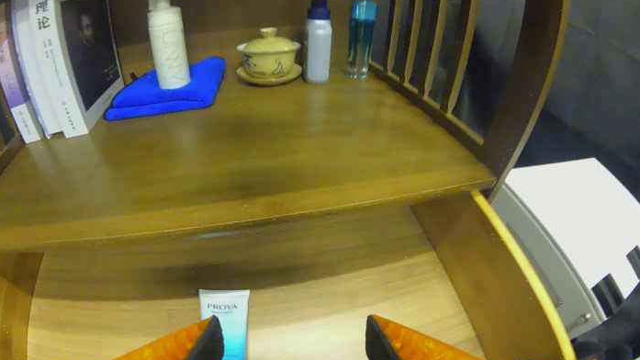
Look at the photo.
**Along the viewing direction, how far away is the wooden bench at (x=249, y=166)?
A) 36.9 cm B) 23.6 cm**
B)

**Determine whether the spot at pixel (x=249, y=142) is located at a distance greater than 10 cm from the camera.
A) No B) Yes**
B)

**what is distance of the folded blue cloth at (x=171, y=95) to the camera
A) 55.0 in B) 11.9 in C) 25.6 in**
B)

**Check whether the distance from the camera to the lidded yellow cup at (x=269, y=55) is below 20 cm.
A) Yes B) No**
B)

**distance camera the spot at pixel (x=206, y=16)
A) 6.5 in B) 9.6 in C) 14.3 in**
C)

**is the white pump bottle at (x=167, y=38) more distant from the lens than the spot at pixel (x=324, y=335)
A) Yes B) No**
A)

